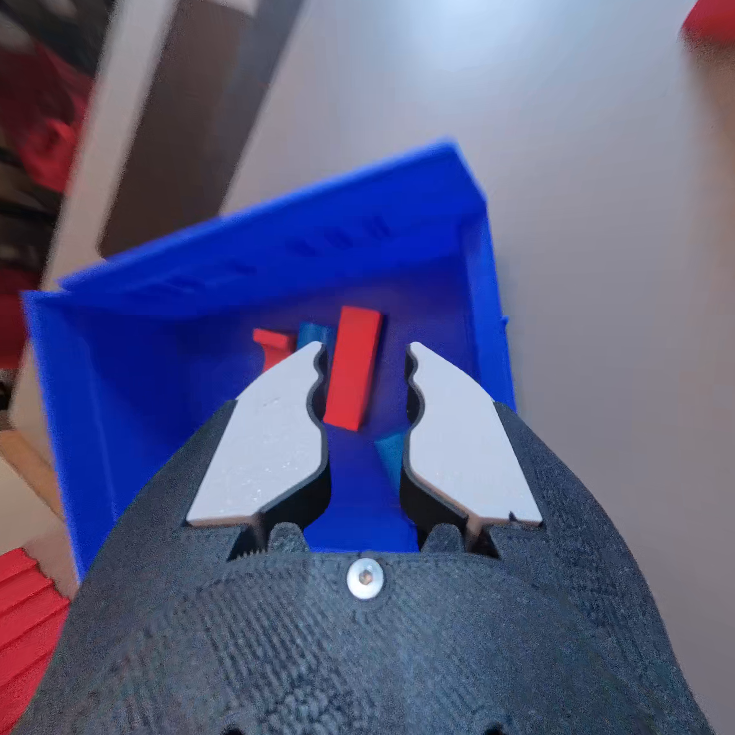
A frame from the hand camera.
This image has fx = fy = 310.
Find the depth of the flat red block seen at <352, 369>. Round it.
Roughly 23 centimeters

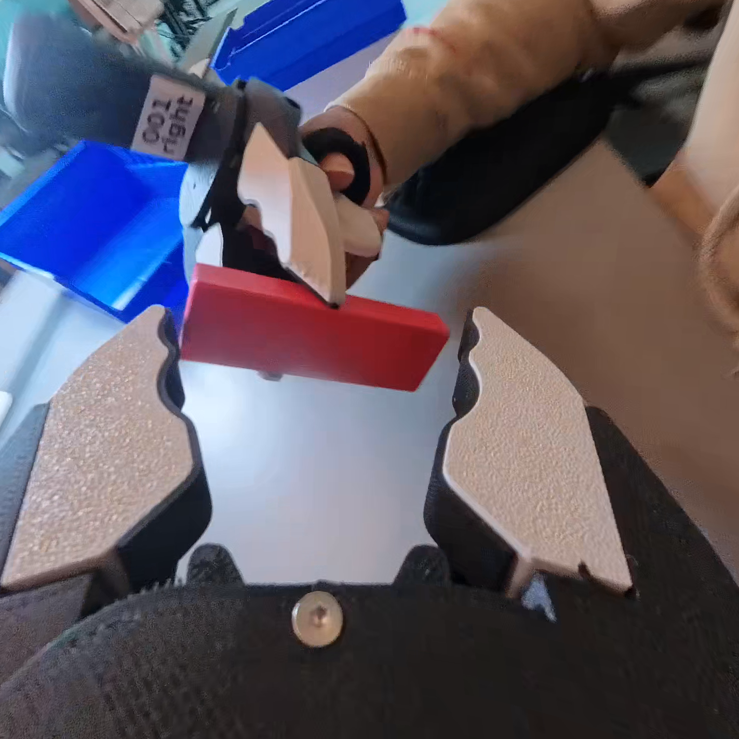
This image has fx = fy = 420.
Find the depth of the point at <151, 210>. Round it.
Roughly 53 centimeters

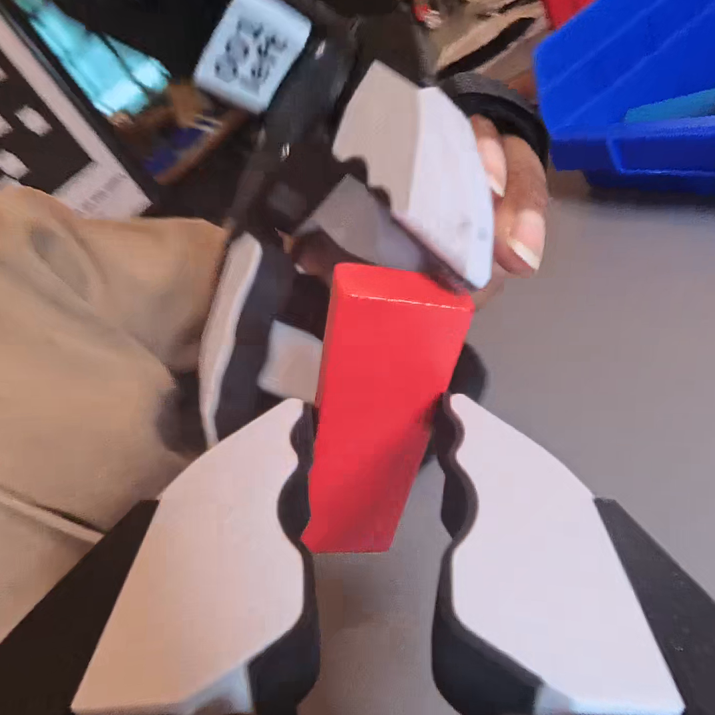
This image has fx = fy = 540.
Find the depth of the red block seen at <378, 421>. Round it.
Roughly 13 centimeters

